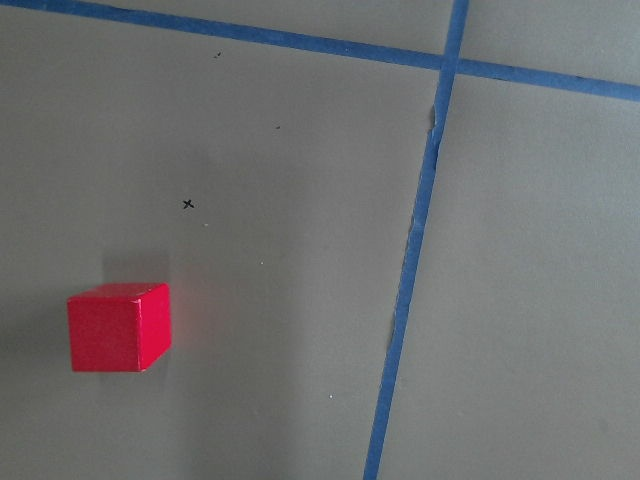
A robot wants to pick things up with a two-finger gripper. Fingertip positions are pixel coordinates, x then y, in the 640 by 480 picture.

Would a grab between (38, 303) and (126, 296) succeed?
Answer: No

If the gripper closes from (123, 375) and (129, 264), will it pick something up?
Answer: Yes

